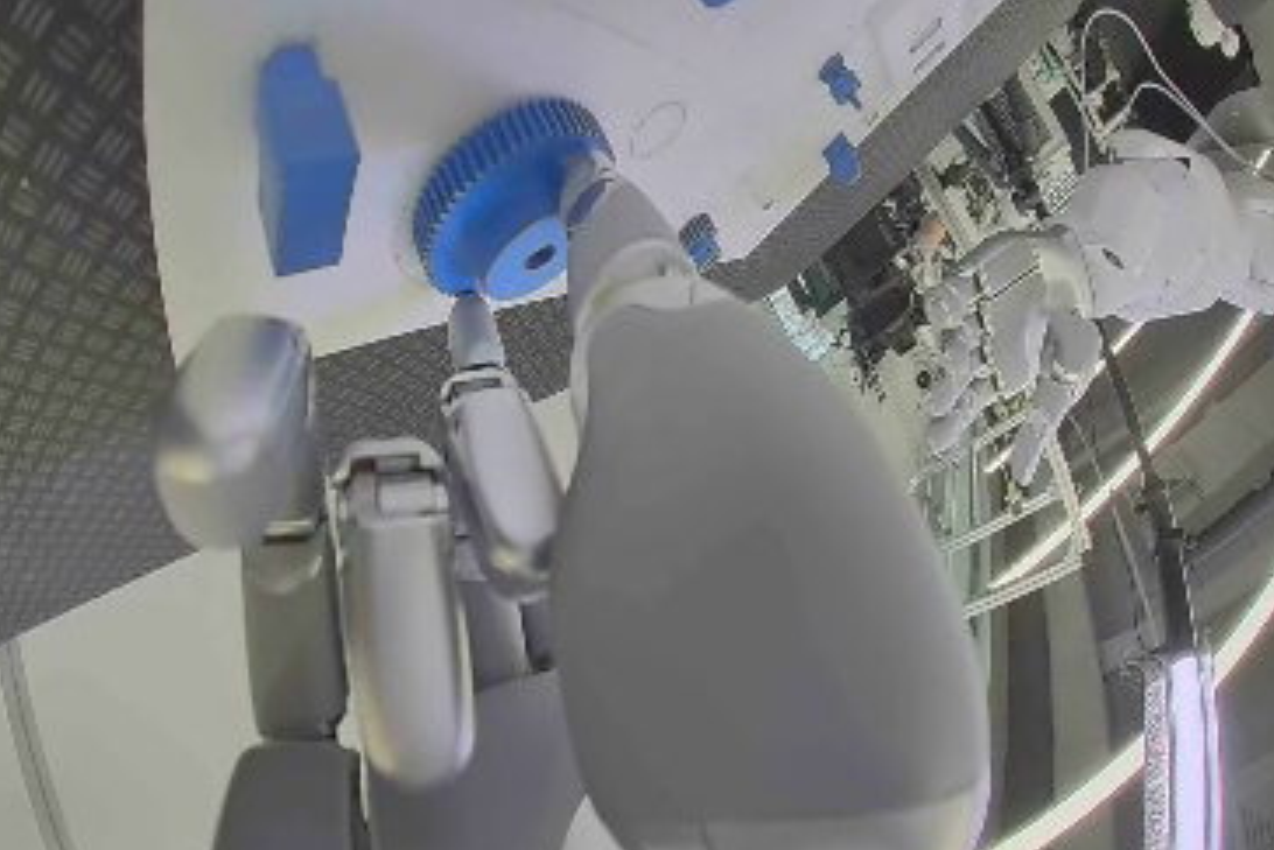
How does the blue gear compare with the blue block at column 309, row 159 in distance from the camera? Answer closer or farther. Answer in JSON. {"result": "farther"}
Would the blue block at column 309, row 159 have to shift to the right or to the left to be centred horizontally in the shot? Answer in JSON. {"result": "right"}
